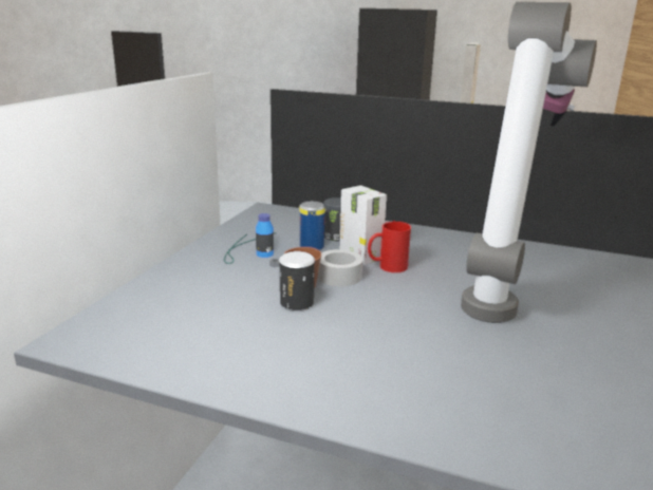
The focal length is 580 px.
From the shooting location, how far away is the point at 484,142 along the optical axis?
1.715 meters

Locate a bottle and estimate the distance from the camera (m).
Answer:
(264, 237), 1.467 m

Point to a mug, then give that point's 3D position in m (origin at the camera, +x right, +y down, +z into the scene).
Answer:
(392, 246), at (0.159, 0.004, 1.393)

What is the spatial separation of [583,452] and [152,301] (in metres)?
0.878

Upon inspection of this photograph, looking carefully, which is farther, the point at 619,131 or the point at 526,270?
the point at 619,131

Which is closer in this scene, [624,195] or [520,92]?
[520,92]

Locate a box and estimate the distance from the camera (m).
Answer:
(361, 221), 1.424 m

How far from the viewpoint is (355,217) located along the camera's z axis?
1440mm

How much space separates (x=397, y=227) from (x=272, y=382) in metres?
0.597

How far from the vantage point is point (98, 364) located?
1.032 m

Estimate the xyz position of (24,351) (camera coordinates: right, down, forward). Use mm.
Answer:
(-557, 196, 1067)

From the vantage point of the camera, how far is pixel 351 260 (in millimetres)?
1404

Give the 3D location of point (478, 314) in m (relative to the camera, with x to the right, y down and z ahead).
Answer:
(0.316, 0.144, 1.201)

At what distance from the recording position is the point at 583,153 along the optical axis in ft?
5.345

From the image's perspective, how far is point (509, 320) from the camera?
1.206 m

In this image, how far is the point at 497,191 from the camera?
1159 millimetres

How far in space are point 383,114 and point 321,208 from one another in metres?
0.472

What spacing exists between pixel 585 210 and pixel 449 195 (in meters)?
0.396

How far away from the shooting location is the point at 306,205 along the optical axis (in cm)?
150.5

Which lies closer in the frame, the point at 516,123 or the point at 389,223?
the point at 516,123
